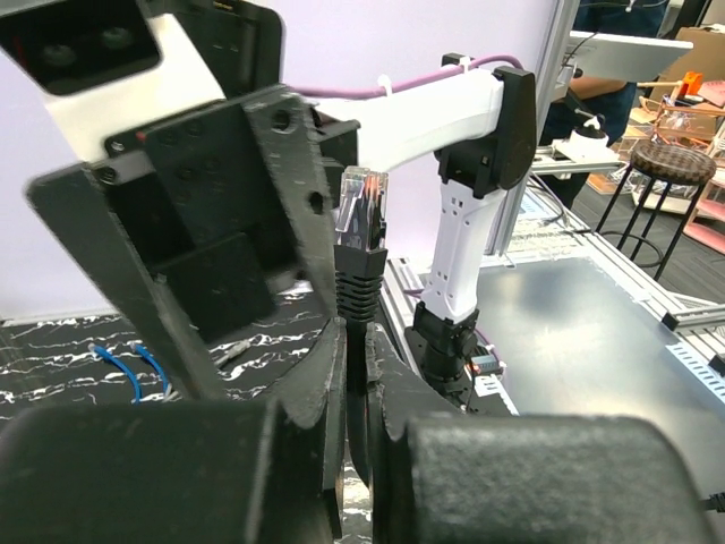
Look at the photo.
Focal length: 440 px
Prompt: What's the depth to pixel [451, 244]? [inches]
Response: 21.0

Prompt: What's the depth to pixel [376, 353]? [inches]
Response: 4.5

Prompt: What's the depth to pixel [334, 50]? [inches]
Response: 26.7

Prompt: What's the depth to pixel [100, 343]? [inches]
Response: 28.9

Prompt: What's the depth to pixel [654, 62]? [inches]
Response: 45.8

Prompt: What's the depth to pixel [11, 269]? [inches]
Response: 30.2

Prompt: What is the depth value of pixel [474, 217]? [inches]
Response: 19.6

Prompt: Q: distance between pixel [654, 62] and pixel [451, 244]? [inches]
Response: 41.8

